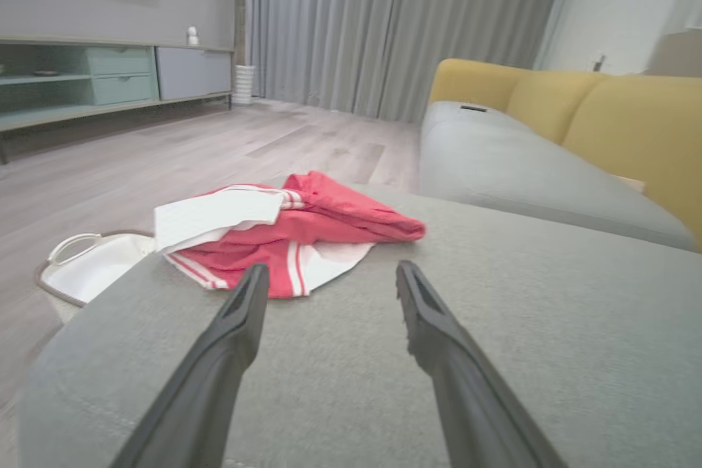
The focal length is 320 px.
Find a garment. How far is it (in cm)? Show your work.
Pixel: (305, 227)
Edge pixels: (166, 258), (404, 216)
Size in the image = sqrt((404 - 166)**2 + (258 - 216)**2) = 242 px
Actual size ~ 24.3 cm
Distance = focal length * actual size / size in the image = 320 * 24.3 / 242 = 32.1 cm
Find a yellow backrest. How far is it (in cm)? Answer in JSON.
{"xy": [661, 128], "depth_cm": 92.5}
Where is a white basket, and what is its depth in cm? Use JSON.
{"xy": [76, 277], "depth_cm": 64.8}
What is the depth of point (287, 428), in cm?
20.1
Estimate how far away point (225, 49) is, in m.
2.697
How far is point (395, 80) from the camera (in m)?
3.618
